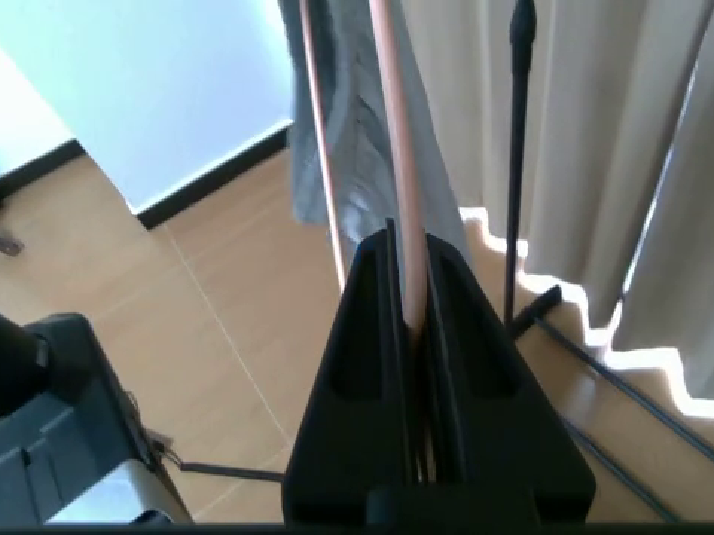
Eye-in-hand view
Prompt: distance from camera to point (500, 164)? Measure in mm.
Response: Approx. 1032 mm

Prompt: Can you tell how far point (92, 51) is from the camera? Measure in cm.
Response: Approx. 141.4 cm

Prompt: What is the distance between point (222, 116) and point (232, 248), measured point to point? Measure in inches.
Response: Approx. 20.2 in

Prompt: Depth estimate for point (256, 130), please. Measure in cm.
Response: Approx. 189.7 cm

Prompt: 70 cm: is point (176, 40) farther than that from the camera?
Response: Yes

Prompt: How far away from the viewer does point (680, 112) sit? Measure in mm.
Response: Approx. 625 mm

